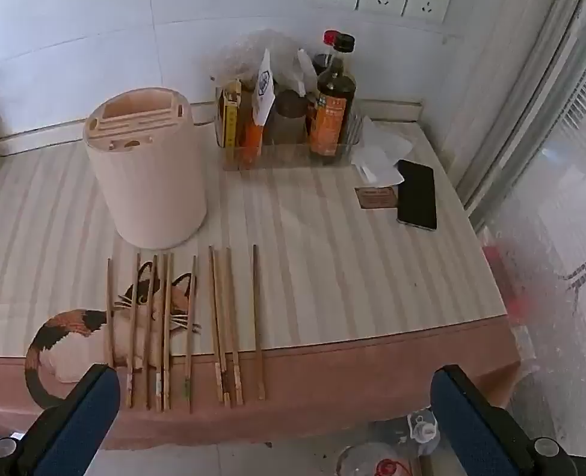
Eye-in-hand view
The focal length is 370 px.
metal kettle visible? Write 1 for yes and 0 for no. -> 0
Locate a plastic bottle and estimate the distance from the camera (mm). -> x=369, y=466, 878 millimetres
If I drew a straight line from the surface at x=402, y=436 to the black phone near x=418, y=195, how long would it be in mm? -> About 693 millimetres apart.
